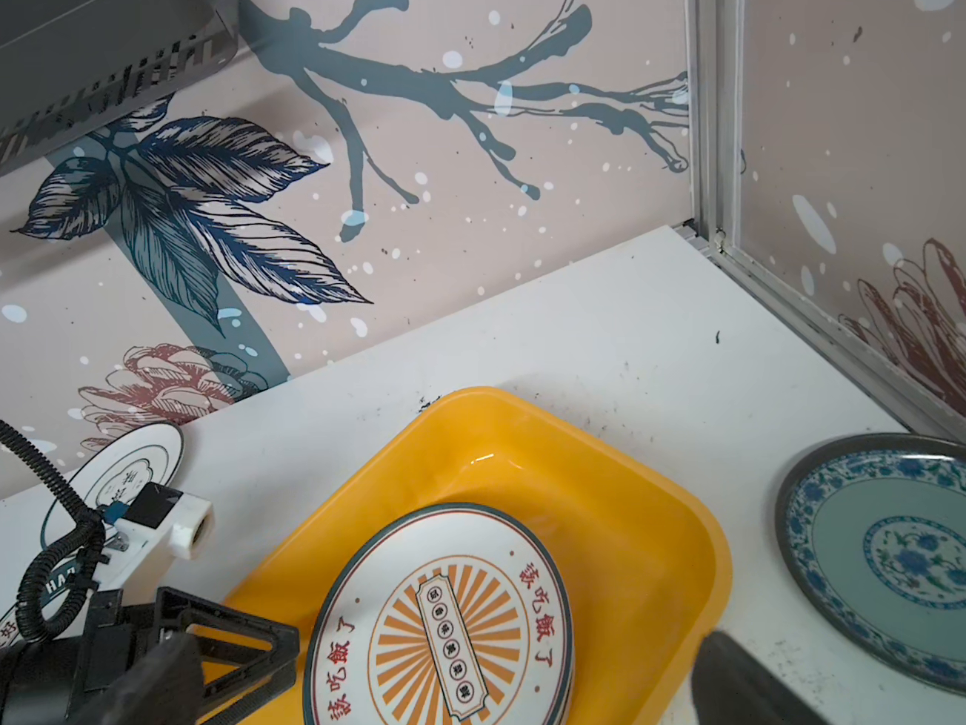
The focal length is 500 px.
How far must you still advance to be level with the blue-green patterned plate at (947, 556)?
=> approximately 15.5 cm
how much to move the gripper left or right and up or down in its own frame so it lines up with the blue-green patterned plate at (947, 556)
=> right 29.1 cm and down 13.1 cm
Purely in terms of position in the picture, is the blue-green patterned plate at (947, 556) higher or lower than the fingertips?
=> higher
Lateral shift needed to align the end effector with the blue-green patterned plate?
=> right 29.1 cm
